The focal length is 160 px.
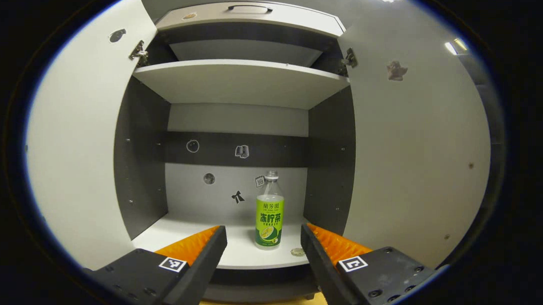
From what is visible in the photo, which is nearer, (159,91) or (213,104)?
(159,91)

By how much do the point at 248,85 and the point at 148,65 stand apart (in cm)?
27.5

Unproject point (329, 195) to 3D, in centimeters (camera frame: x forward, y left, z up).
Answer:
(38.7, -15.5, -12.9)

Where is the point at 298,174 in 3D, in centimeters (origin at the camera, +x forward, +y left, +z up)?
(54.8, -9.7, -8.9)

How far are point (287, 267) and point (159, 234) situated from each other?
34.6cm

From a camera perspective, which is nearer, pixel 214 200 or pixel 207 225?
pixel 207 225

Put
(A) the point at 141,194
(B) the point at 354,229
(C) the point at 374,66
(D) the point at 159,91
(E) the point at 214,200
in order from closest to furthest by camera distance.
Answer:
(C) the point at 374,66
(B) the point at 354,229
(A) the point at 141,194
(D) the point at 159,91
(E) the point at 214,200

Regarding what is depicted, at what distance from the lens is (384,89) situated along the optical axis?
0.654ft

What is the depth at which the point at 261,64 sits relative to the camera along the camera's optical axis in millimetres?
275

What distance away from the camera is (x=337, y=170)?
0.36m

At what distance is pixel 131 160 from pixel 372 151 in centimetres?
50.2

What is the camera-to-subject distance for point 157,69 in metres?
0.23

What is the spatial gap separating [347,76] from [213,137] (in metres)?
0.44

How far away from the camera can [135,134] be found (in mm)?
276

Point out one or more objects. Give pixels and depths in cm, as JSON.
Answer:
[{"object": "bottle", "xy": [269, 214], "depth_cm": 31.6}]

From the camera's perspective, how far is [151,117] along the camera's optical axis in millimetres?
348

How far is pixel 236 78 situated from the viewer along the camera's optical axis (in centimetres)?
32.5

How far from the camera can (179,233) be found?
338 millimetres
